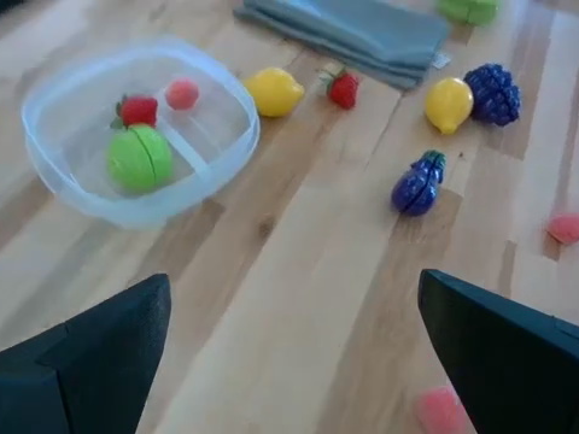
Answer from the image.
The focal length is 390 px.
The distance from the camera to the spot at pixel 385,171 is 37.3 cm.
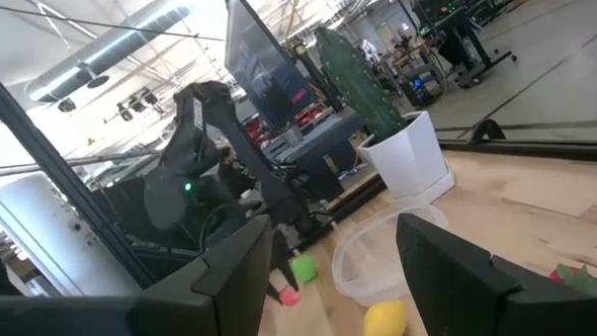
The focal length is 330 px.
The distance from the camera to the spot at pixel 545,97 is 287.6 cm.
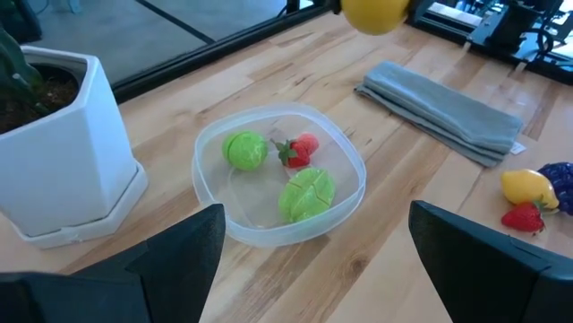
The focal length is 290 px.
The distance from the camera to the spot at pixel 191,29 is 253.7 cm.
